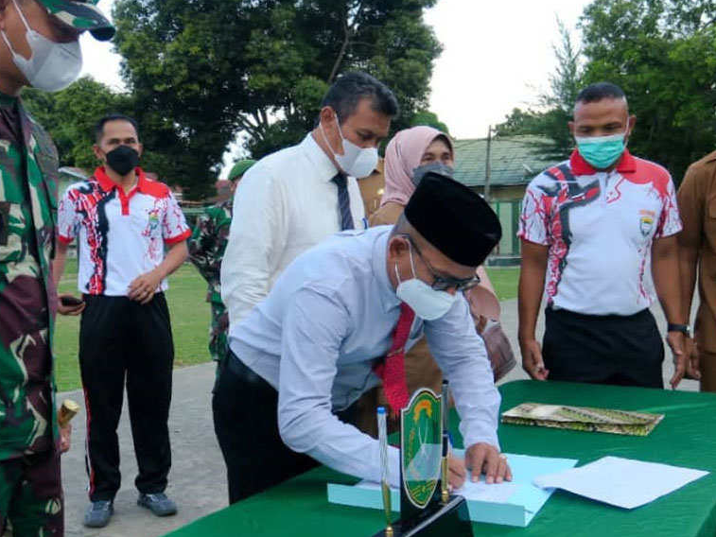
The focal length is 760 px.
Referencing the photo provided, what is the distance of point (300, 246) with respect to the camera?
108 inches

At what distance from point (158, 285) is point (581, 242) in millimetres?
2048

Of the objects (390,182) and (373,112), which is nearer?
(373,112)

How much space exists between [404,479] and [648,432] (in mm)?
1248

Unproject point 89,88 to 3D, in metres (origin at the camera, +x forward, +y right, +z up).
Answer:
(23.18, -8.29, 5.56)

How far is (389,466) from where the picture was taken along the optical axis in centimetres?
145

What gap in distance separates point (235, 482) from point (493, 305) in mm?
1511

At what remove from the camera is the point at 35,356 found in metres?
1.69

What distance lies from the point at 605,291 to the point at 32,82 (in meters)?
2.28

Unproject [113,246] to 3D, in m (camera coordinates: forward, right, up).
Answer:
(3.76, -1.22, 0.11)

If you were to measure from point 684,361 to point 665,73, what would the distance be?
22305 mm

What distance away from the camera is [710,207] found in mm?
3296

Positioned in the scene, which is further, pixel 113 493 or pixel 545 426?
pixel 113 493

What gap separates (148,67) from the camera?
21672 millimetres

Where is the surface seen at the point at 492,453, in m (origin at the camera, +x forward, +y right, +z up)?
(1.86, 0.32, -0.44)

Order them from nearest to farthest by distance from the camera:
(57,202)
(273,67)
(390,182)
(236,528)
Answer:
(236,528)
(57,202)
(390,182)
(273,67)

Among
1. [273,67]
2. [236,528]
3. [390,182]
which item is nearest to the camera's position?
[236,528]

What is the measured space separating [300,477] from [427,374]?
1.04m

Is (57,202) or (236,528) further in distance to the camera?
(57,202)

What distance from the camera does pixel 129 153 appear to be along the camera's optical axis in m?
3.87

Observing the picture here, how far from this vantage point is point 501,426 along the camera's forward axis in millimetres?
2433

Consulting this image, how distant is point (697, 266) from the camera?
3.49 metres

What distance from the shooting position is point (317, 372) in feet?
5.78
